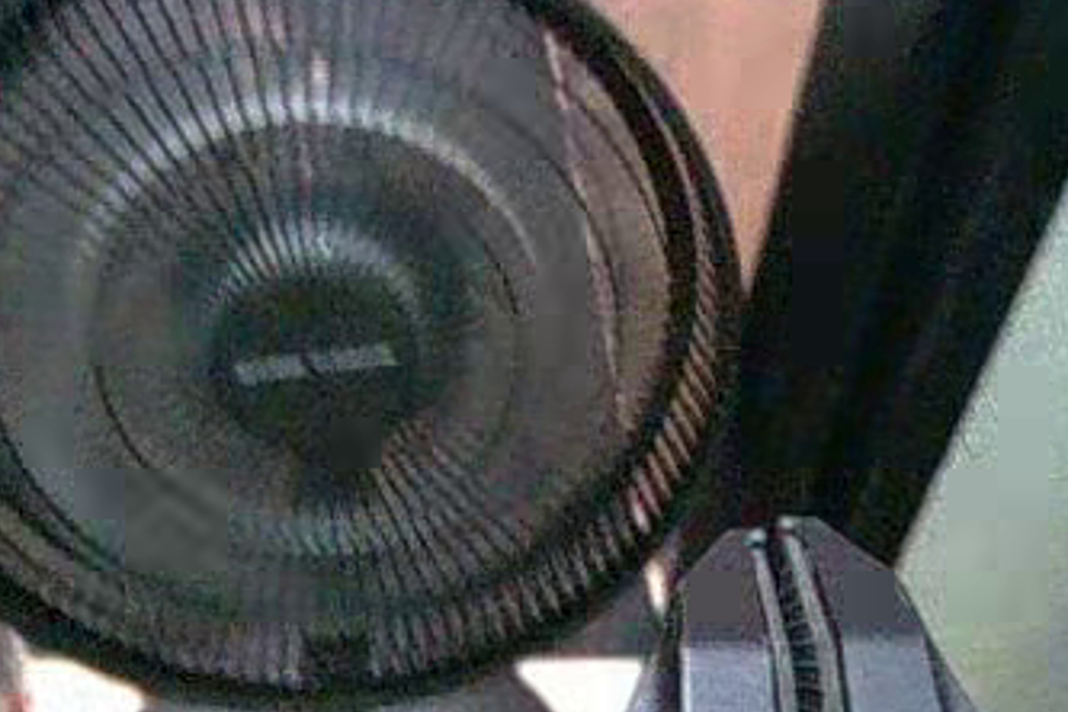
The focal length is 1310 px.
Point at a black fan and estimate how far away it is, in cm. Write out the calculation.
Pixel: (274, 303)
Endpoints: (2, 617), (734, 291)
Apparent size = sqrt((734 - 2)^2 + (617 - 291)^2) = 801 px
Actual size: about 30.9 cm
Depth = focal length * actual size / apparent size = 1310 * 30.9 / 801 = 50.5 cm
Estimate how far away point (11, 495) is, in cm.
49.4
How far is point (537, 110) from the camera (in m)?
0.488
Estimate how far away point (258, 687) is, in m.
0.516
